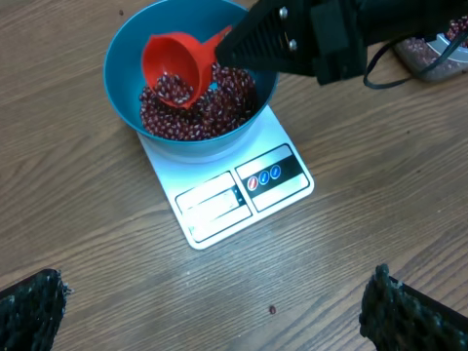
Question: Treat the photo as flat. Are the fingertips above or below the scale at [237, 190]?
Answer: below

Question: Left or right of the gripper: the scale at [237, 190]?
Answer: right

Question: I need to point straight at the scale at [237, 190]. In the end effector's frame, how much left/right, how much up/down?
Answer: right: 20mm; down: 94mm

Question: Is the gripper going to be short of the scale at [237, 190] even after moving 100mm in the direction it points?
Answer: yes

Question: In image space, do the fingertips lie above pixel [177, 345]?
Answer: yes

